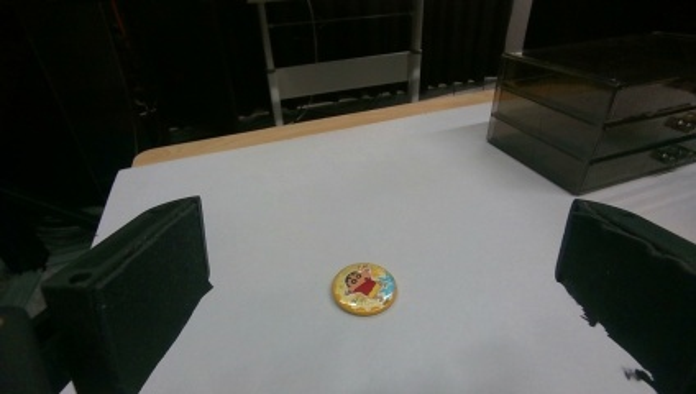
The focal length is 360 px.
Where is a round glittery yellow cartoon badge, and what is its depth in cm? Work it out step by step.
Position in the image: (363, 283)
Edges: (332, 288), (396, 288)
Size in the image = 396 - 332 = 64 px
Physical size ≈ 4.3 cm
Distance from the camera = focal length · physical size / size in the image = 360 · 4.3 / 64 = 24.2 cm
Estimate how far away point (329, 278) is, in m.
0.258
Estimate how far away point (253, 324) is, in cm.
22.8
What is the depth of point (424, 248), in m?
0.280
